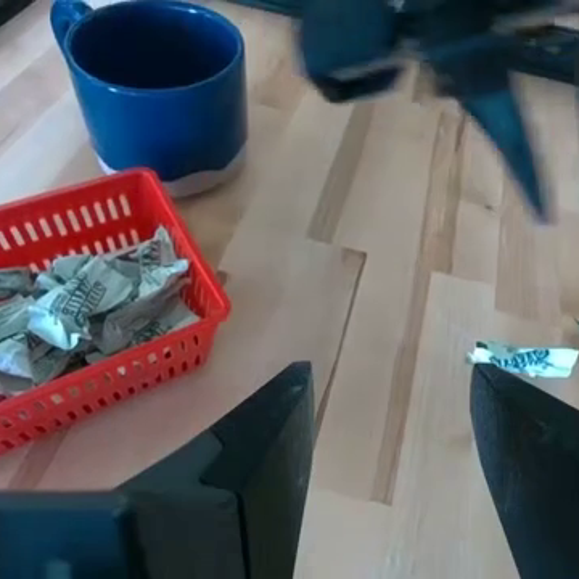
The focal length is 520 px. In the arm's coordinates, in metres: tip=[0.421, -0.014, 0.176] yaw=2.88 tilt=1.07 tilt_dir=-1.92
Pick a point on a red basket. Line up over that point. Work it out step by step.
Red basket: pixel (94, 217)
Spot straight below the gripper: (312, 575)
Offset right in the picture ~ -0.134 m
Offset up in the picture ~ 0.164 m
Picture right, in the arm's axes = (cos(yaw), sin(yaw)) = (cos(2.88), sin(2.88)) = (-0.966, 0.259)
Picture up, in the arm's axes = (-sin(yaw), cos(yaw)) = (-0.259, -0.966)
Move = offset right * picture right + offset up * picture up = -0.134 * (-0.966, 0.259) + 0.164 * (-0.259, -0.966) = (0.087, -0.193) m
Goal = tip + move = (0.421, -0.014) + (0.087, -0.193) = (0.508, -0.207) m
Distance to move = sqrt(0.087**2 + (-0.193)**2) = 0.212 m
Already lined up (within 0.02 m)? 0.212 >= 0.02, so no
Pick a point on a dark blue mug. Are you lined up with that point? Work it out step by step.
Dark blue mug: pixel (155, 55)
Spot straight below the gripper: (312, 575)
Offset right in the picture ~ -0.131 m
Offset up in the picture ~ 0.303 m
Picture right, in the arm's axes = (cos(yaw), sin(yaw)) = (cos(2.88), sin(2.88)) = (-0.966, 0.259)
Picture up, in the arm's axes = (-sin(yaw), cos(yaw)) = (-0.259, -0.966)
Move = offset right * picture right + offset up * picture up = -0.131 * (-0.966, 0.259) + 0.303 * (-0.259, -0.966) = (0.048, -0.327) m
Goal = tip + move = (0.421, -0.014) + (0.048, -0.327) = (0.469, -0.341) m
Distance to move = sqrt(0.048**2 + (-0.327)**2) = 0.331 m
Lined up (within 0.02 m)? 0.331 >= 0.02, so no
